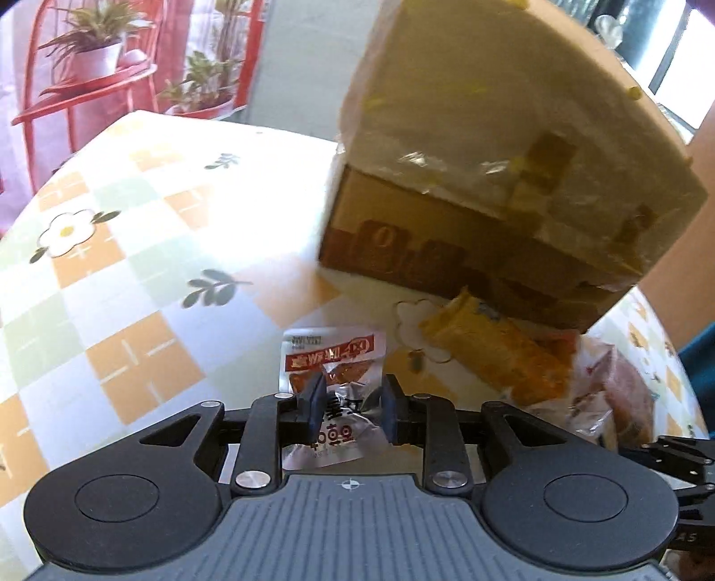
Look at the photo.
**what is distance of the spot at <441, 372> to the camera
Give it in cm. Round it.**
Close to 21 cm.

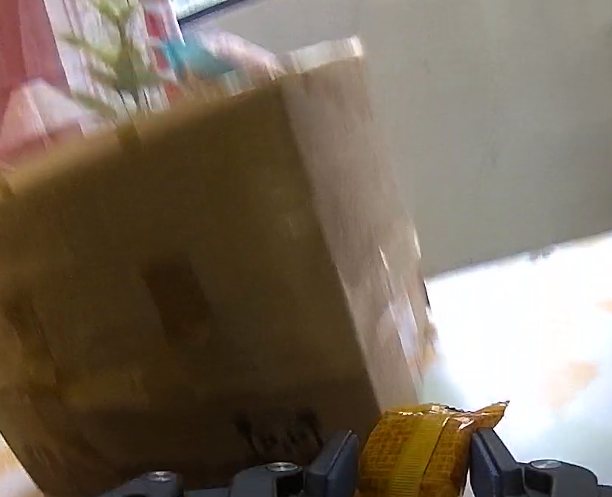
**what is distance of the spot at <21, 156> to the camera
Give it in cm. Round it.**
Close to 110 cm.

